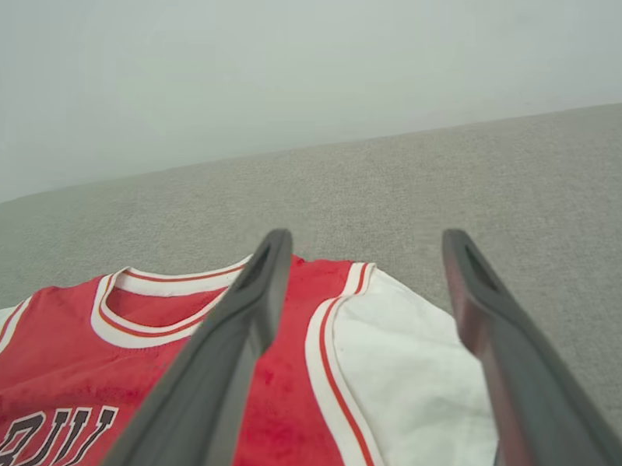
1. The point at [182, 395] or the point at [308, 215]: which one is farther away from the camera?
The point at [308, 215]
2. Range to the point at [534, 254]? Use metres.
0.243 m
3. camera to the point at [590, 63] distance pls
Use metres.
0.474 m
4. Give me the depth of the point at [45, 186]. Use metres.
0.838 m
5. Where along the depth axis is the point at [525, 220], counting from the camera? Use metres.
0.267 m
